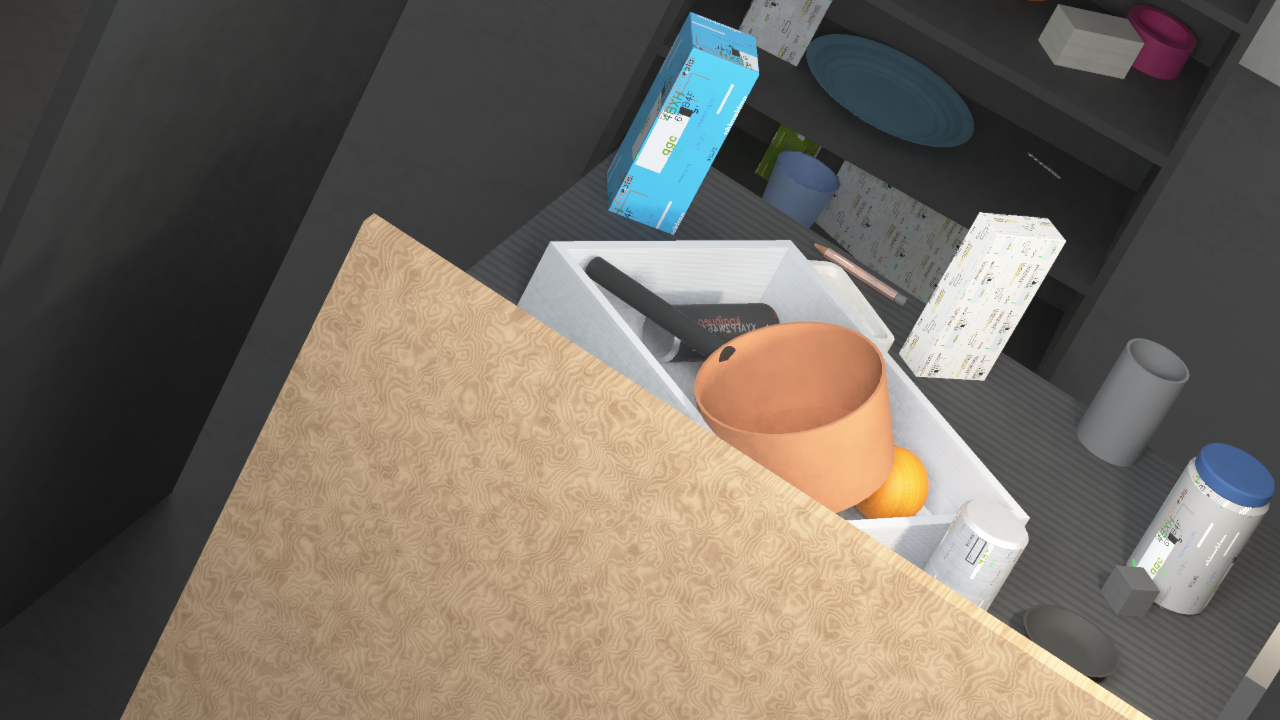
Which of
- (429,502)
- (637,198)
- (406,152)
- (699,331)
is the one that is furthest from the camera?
(406,152)

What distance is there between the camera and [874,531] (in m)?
3.963

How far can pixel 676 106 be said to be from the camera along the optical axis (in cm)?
430.6

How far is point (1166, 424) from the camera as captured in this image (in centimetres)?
604.7

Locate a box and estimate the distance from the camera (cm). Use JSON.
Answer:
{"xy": [682, 123], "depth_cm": 431.7}

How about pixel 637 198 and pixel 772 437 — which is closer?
pixel 772 437

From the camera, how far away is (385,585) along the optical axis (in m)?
3.856

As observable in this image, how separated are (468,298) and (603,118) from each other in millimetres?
2348

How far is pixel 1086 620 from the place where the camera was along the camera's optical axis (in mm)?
4102

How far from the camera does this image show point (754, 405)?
4.098m

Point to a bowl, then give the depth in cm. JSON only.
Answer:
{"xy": [1072, 640], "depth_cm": 409.3}

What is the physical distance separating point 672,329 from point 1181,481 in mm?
500

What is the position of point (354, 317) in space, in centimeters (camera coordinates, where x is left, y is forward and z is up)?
(23.7, 377.4, 3.5)

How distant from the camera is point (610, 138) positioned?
586.9cm

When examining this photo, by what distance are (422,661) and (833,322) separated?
609mm

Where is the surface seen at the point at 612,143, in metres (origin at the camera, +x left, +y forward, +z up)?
(0.036, 5.899, 0.281)

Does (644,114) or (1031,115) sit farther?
(1031,115)

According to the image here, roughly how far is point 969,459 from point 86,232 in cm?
82.3

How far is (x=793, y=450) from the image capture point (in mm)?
3936
